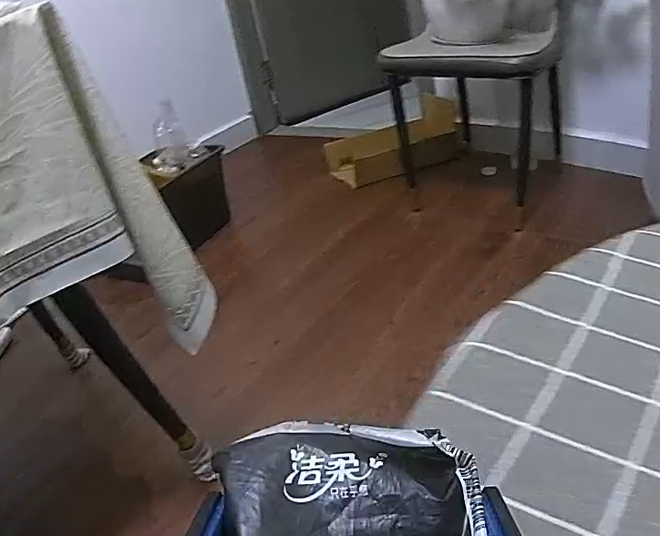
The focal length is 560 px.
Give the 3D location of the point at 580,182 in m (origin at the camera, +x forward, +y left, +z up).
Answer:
(1.493, -0.711, 0.264)

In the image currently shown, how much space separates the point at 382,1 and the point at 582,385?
269.4cm

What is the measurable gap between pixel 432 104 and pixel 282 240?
708 millimetres

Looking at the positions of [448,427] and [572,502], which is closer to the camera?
[572,502]

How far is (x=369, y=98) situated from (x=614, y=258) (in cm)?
245.0

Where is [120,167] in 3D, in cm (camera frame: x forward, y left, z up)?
(54.6, 21.4, 10.9)

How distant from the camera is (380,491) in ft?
0.349

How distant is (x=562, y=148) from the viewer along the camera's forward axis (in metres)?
1.602

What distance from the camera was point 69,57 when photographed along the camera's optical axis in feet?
1.610

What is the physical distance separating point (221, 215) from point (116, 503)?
95.9 centimetres

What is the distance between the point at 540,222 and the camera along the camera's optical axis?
1339 mm

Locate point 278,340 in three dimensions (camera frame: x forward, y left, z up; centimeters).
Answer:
(111.9, 10.4, -14.4)

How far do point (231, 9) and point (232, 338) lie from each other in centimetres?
158.2

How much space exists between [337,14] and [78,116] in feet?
7.136

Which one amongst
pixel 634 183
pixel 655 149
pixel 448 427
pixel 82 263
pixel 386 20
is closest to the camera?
pixel 448 427

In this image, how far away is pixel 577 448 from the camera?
171mm

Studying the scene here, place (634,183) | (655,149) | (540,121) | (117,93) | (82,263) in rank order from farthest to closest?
(117,93)
(540,121)
(634,183)
(655,149)
(82,263)

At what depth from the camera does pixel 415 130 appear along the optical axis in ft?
5.651

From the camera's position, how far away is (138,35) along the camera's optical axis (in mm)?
1835

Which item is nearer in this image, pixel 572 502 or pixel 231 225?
pixel 572 502

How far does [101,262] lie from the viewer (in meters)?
0.539

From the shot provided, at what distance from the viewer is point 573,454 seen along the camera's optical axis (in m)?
0.169

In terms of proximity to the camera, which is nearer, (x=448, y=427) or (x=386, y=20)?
(x=448, y=427)
